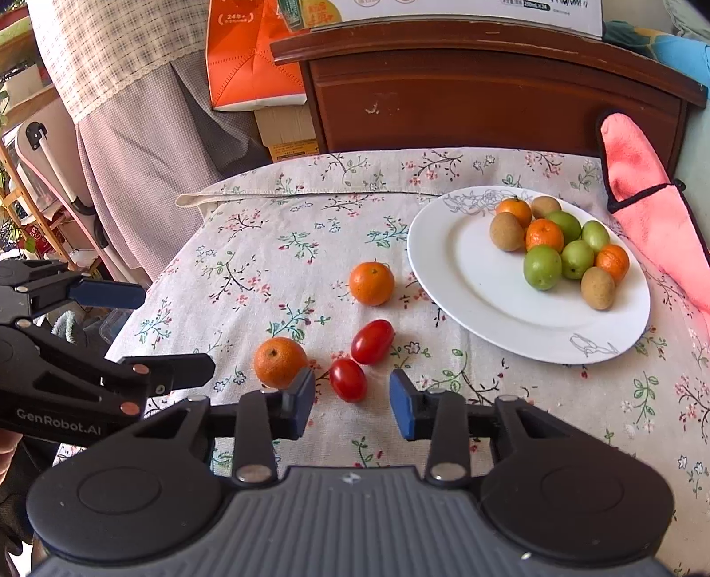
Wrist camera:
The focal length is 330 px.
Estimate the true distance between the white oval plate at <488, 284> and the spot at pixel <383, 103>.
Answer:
roughly 8.7 inches
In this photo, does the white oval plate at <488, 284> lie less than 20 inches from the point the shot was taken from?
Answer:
yes
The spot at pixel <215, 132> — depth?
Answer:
roughly 18.2 inches
